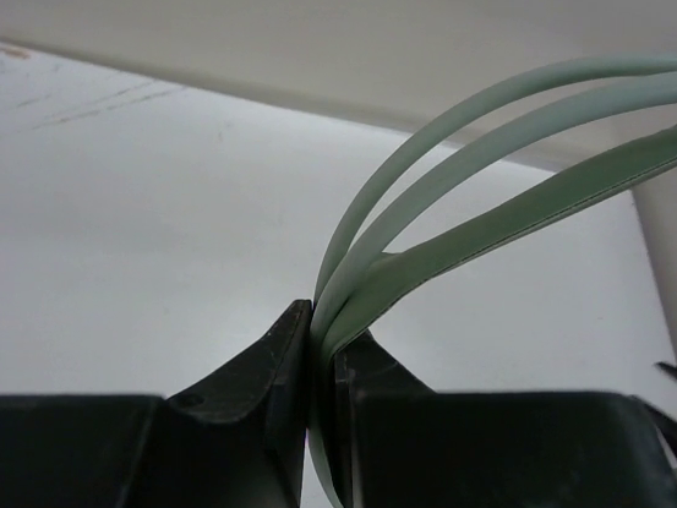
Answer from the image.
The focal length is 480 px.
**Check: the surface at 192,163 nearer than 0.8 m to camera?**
yes

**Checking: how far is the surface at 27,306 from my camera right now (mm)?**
472

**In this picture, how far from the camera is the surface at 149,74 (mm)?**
606

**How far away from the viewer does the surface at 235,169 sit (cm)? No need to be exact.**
61

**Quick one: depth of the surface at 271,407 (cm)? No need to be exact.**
7

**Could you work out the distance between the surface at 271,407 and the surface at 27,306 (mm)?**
499

